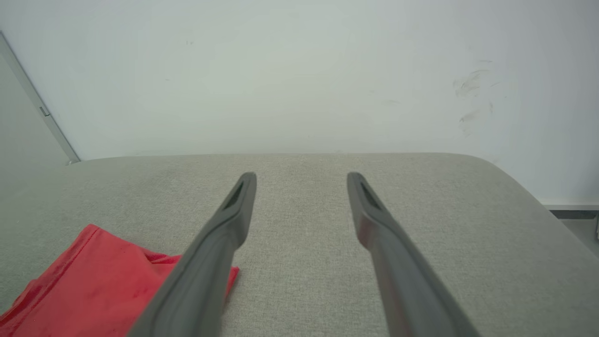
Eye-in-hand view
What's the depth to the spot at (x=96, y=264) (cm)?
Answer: around 25.7cm
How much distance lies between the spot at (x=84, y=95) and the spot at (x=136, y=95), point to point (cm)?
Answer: around 21.6cm
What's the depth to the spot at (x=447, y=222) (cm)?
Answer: around 31.7cm
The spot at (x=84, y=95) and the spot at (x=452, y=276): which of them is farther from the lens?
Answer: the spot at (x=84, y=95)
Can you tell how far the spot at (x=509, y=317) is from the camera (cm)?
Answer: around 21.4cm
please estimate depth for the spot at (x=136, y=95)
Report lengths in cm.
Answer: around 72.2cm
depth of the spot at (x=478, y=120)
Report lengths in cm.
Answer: around 61.2cm
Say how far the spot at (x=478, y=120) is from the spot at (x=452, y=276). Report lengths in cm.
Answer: around 54.3cm
